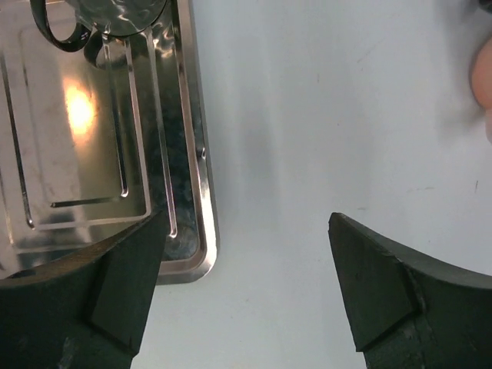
Question: Is the mug @ (118, 18) less than 9cm from where the fingers end? Return a boolean.
Answer: False

Question: How far are the pincers' tips from the handle @ (78, 40)? No need to be exact.
Answer: 24cm.

